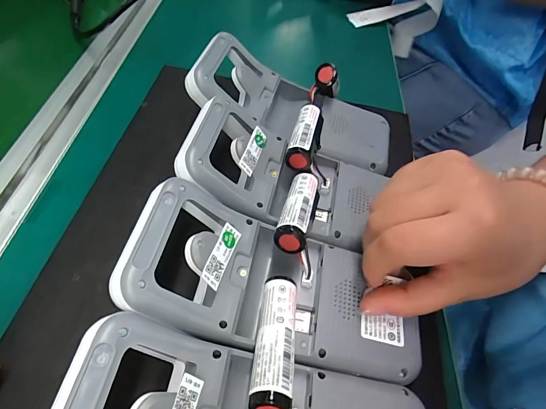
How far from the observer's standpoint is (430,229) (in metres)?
0.165

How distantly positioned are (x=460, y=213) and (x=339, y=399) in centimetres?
10.7

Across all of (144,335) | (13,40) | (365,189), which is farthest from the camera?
(13,40)

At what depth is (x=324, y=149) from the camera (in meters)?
0.270

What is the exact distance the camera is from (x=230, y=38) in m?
0.282

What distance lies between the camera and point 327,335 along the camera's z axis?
188 mm

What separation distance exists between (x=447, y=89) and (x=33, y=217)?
1.901 ft

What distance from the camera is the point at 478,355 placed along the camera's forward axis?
258mm

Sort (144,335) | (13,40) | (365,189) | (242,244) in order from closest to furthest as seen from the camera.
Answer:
(144,335) < (242,244) < (365,189) < (13,40)

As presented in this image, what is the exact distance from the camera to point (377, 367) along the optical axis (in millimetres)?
187

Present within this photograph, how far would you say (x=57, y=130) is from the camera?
1.007ft

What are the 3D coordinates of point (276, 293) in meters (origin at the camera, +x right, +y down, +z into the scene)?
(0.002, 0.046, 0.182)

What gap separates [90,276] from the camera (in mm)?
216

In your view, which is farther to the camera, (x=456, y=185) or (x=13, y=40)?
(x=13, y=40)

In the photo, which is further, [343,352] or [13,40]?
[13,40]

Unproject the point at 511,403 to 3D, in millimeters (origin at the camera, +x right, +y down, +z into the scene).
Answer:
(149, 124, 218)

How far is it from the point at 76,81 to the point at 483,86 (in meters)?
0.559

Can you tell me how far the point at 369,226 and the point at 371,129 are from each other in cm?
13.6

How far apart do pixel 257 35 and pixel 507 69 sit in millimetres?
366

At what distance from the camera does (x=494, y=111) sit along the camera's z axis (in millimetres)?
564

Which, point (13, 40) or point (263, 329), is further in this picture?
point (13, 40)

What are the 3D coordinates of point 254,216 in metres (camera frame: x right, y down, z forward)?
(-0.012, 0.008, 0.219)

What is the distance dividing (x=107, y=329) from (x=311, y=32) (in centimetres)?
47.0
